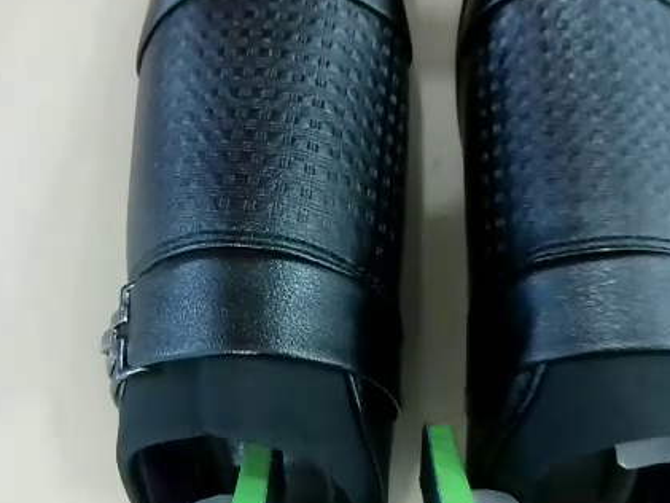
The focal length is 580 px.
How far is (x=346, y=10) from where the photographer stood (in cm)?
14.4

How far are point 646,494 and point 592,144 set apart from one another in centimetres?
9.9

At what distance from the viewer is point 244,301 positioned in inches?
4.56

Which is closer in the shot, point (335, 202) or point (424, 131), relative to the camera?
point (335, 202)

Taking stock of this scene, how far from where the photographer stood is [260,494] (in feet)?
0.350

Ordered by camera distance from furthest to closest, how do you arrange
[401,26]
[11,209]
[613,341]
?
1. [11,209]
2. [401,26]
3. [613,341]

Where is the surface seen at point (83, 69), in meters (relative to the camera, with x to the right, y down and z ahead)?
(-0.094, -0.070, 0.196)

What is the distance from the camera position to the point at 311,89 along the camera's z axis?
0.138 meters

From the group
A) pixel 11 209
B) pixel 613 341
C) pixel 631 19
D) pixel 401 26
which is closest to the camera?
pixel 613 341

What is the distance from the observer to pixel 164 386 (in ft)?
0.368

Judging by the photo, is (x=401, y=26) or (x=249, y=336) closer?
(x=249, y=336)

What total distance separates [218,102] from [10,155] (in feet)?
0.407

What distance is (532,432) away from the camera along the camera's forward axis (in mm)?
111

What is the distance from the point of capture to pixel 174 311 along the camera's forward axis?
0.117 m

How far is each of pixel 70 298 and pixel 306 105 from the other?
13.9 centimetres

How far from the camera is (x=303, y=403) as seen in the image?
0.109 meters

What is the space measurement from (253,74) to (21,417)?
199 millimetres

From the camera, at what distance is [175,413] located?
0.109 metres

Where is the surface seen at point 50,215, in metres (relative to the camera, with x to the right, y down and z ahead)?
(-0.113, -0.016, 0.210)

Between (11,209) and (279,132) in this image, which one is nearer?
(279,132)

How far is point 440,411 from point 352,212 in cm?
11.0

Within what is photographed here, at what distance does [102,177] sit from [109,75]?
3.8 cm

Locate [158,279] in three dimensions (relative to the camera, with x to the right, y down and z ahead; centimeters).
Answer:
(-3.9, 0.6, 12.2)
